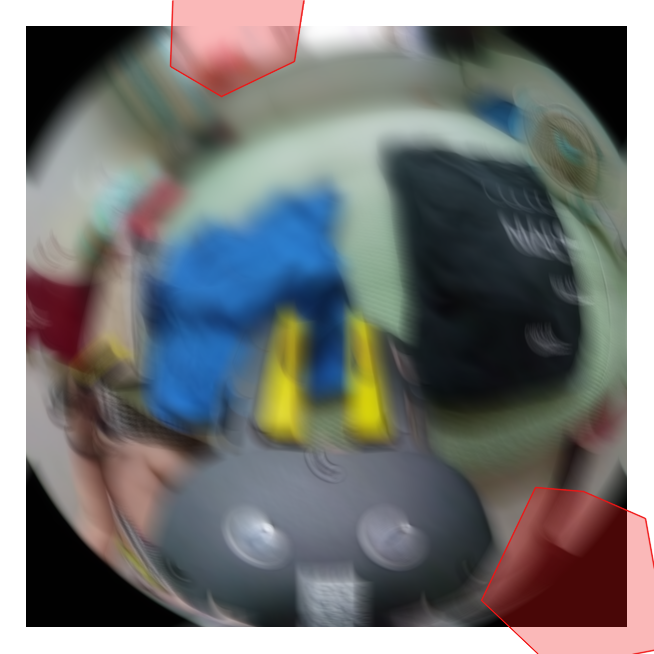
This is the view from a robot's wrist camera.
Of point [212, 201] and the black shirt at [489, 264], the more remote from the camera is point [212, 201].
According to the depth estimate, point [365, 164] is 311 millimetres from the camera.
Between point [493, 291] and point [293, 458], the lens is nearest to point [293, 458].
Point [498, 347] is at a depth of 119 millimetres.
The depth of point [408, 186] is 189 millimetres.
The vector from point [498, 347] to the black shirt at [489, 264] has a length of 77 millimetres.
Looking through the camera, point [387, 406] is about 66 millimetres away.
